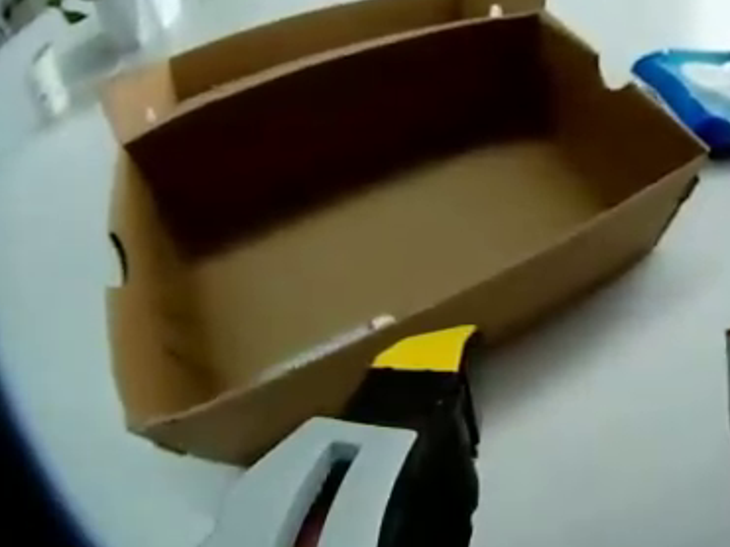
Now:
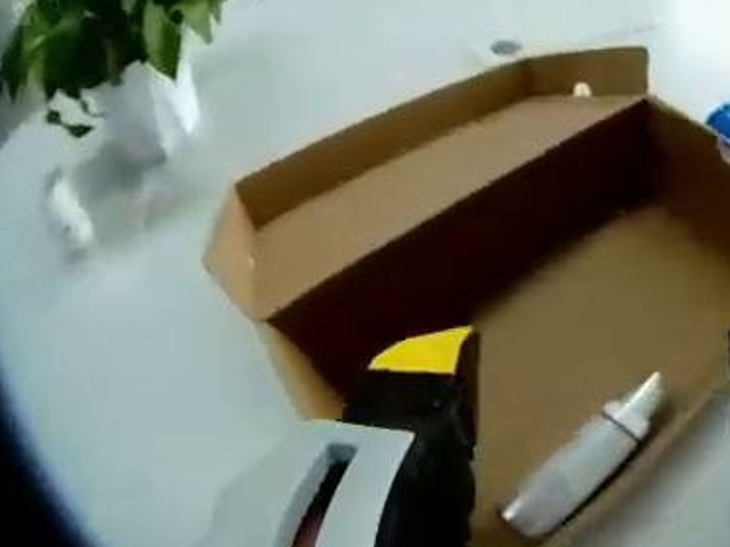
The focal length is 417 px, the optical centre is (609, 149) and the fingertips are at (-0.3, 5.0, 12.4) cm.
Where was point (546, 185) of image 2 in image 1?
[420, 80]
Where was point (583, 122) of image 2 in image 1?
[460, 23]
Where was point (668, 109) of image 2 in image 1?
[557, 26]
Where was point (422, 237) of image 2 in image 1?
[278, 95]
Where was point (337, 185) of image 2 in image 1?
[255, 72]
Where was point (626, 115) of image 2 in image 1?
[510, 24]
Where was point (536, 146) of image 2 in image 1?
[402, 38]
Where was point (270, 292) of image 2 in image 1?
[142, 129]
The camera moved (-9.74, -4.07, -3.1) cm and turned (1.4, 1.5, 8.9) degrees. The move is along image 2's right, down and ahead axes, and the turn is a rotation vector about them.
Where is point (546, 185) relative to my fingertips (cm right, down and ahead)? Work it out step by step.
In image 1: (420, 80)
Lens distortion: too large to triangulate
Estimated depth ≈ 26.7 cm
Right of the camera = (x − centre x) × depth / focal length = (546 − 609) × 26.7 / 417 = -4.0 cm
Down from the camera = (y − centre y) × depth / focal length = (185 − 149) × 26.7 / 417 = 2.3 cm
From the fingertips = (right, down, depth) − fingertips = (-4.0, 2.3, 26.7) − (-0.3, 5.0, 12.4) = (-3.7, -2.7, 14.3) cm
Between the fingers? no
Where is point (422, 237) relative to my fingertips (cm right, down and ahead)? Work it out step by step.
In image 1: (278, 95)
Lens distortion: too large to triangulate
Estimated depth ≈ 19.8 cm
Right of the camera ≈ -9.7 cm
Down from the camera ≈ 4.5 cm
From the fingertips = (right, down, depth) − fingertips = (-9.7, 4.5, 19.8) − (-0.3, 5.0, 12.4) = (-9.4, -0.5, 7.4) cm
Between the fingers? no
